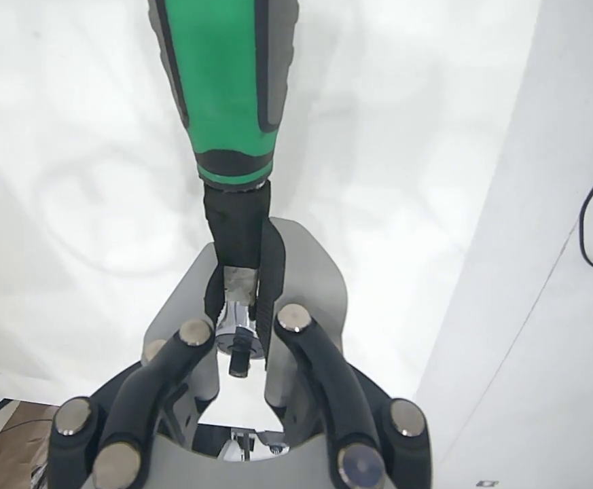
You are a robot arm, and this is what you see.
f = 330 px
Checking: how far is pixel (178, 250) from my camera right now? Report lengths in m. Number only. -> 0.166
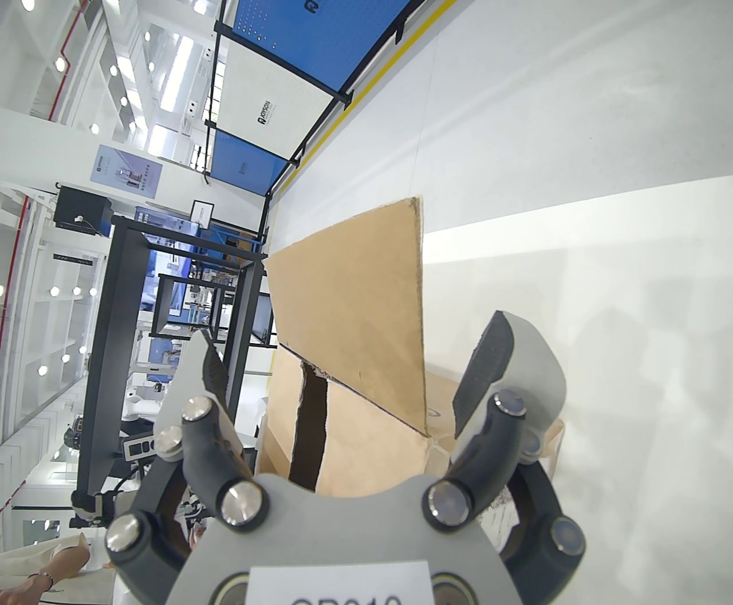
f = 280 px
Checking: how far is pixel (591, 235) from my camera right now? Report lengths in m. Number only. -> 0.219
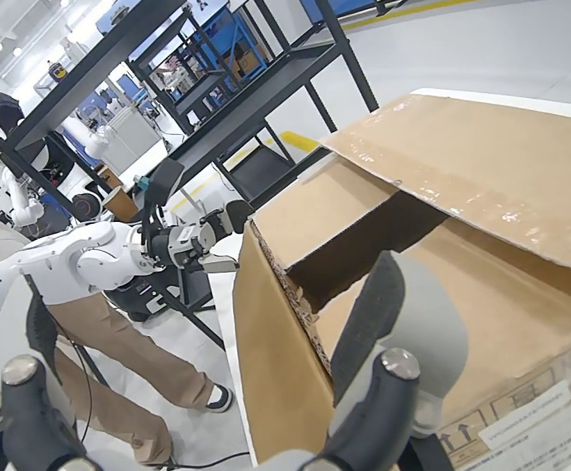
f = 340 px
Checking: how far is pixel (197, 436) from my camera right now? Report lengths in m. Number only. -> 1.138
